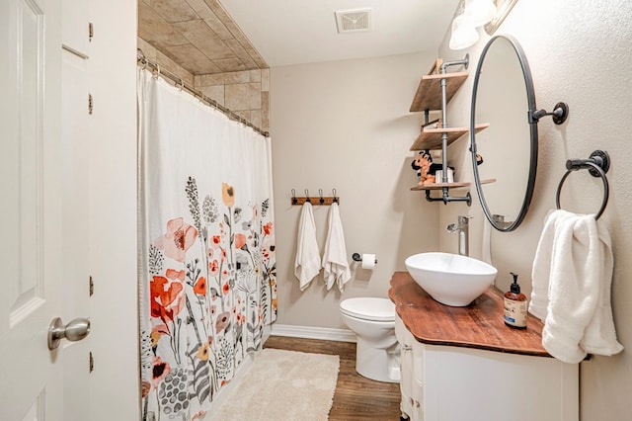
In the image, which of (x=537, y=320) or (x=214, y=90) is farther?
(x=214, y=90)

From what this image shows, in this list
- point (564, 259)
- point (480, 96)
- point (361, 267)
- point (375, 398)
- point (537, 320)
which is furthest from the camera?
point (361, 267)

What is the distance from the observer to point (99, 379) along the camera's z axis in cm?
97

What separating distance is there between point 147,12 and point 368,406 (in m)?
2.91

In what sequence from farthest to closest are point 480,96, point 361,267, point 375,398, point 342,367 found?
point 361,267
point 342,367
point 375,398
point 480,96

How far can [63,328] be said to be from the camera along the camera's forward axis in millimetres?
614

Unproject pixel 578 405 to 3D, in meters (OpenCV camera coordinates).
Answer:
(0.76, 0.56, 0.80)

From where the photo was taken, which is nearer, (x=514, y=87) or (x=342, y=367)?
(x=514, y=87)

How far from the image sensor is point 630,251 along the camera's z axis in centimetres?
65

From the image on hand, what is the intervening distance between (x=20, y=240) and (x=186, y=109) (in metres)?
1.11

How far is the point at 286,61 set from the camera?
8.23 ft

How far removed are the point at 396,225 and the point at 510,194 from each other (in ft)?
4.11

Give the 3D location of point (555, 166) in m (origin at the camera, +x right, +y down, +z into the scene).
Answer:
(0.80, -0.15, 0.92)

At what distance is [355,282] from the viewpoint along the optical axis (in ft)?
8.12

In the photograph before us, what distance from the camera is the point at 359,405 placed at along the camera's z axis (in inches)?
66.1

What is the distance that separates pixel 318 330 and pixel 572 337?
210 cm

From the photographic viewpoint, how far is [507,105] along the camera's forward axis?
117 centimetres

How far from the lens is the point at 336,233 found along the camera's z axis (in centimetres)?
242

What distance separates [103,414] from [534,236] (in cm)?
170

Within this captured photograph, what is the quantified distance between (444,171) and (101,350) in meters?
1.93

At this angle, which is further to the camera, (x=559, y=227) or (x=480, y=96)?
(x=480, y=96)

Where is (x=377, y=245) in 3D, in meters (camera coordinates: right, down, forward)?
(0.54, 0.31, 2.43)

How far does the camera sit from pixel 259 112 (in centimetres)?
263
